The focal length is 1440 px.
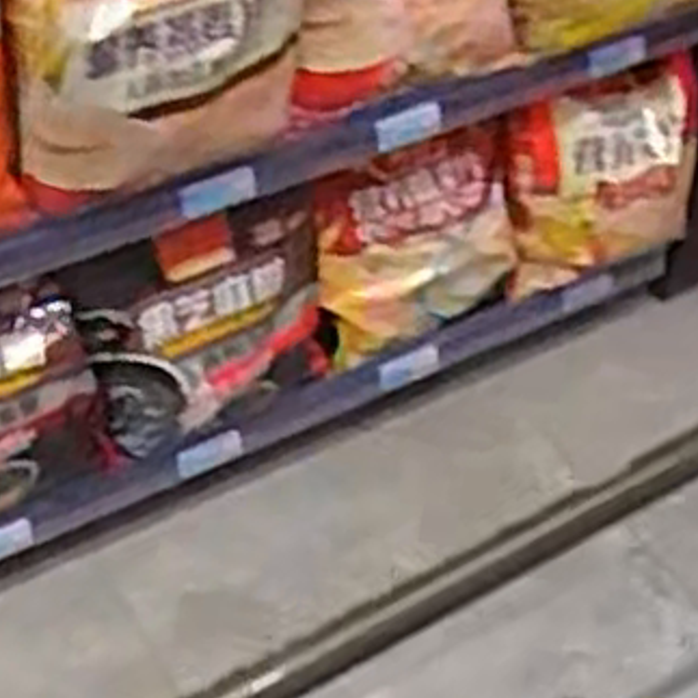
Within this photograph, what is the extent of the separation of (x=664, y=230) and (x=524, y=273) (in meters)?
0.208

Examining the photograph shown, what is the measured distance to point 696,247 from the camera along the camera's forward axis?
2.081 m

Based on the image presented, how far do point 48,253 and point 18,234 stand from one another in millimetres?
66

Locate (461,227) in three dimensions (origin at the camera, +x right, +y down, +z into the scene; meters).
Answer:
(0.137, -0.148, 1.752)

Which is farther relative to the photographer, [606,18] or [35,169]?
[606,18]

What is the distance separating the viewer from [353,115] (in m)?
1.555

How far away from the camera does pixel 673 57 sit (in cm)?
181.2

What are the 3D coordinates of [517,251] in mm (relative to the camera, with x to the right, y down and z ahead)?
(211, -123, 1815)

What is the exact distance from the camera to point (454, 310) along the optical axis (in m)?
1.817

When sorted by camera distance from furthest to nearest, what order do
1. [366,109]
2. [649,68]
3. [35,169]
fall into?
[649,68]
[366,109]
[35,169]

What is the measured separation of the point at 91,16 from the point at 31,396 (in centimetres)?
44.3

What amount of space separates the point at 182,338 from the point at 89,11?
43.6 centimetres

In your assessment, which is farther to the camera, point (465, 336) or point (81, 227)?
point (465, 336)

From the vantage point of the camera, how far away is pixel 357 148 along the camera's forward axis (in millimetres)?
1604

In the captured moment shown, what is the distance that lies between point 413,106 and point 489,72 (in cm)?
9.3

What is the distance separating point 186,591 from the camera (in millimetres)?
1746

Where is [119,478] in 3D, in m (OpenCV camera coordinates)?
(-0.268, 0.150, 1.691)

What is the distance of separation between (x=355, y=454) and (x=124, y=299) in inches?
16.50

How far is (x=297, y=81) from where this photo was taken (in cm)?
147.7

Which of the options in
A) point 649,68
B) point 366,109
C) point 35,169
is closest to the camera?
point 35,169

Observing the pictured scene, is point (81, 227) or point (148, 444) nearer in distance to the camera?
point (81, 227)

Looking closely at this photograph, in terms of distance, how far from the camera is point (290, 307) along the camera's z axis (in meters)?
1.687

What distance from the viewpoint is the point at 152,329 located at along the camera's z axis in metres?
1.564
